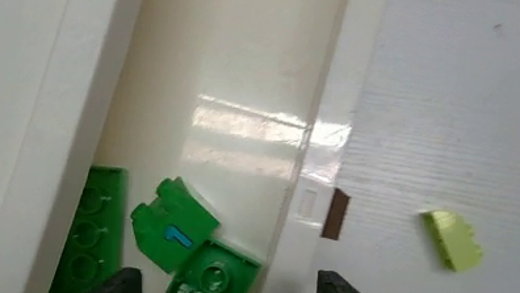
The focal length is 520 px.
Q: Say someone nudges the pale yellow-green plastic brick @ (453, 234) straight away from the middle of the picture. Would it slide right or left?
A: right
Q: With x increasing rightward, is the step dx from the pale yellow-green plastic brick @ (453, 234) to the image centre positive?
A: no
